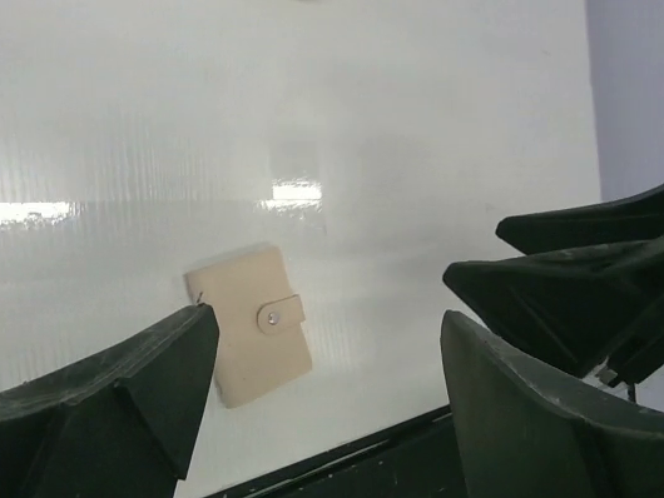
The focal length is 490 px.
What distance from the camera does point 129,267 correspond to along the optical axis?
33.0 centimetres

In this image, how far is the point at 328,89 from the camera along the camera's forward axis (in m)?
0.433

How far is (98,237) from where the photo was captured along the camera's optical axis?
320 mm

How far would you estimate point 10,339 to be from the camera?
0.948ft

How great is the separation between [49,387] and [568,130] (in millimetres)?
717

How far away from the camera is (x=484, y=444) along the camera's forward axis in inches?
3.96

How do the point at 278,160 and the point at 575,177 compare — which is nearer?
the point at 278,160

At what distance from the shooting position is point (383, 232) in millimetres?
463

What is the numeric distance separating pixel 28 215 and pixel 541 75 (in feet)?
1.985

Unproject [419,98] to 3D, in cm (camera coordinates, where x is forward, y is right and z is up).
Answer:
(50.0, 8.8, 15.4)

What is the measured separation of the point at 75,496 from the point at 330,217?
1.189 feet

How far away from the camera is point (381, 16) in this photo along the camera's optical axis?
1.557 ft

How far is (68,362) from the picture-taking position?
30.5cm

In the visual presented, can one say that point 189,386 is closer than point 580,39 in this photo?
Yes

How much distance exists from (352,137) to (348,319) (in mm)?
164

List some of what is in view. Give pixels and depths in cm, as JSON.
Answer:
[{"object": "card holder", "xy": [249, 340], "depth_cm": 36.7}]

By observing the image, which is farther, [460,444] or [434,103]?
[434,103]

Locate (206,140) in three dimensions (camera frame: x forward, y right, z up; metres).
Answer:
(0.366, -0.093, 0.081)
